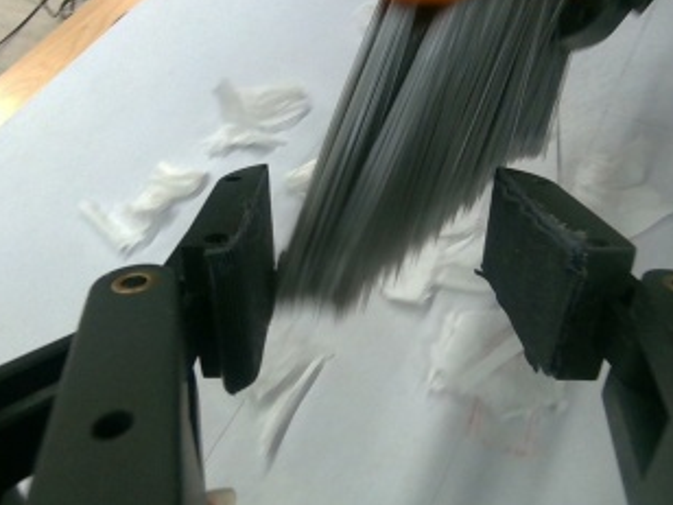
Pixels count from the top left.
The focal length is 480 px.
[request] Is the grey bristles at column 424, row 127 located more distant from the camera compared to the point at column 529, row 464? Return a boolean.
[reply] false
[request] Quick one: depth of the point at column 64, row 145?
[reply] 34.0 centimetres
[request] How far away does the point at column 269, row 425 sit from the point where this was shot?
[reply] 21.2 centimetres
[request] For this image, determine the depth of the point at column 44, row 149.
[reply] 34.2 centimetres
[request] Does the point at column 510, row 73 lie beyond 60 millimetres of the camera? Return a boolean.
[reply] true
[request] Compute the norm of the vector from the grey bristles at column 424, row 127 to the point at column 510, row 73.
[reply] 3.0 centimetres
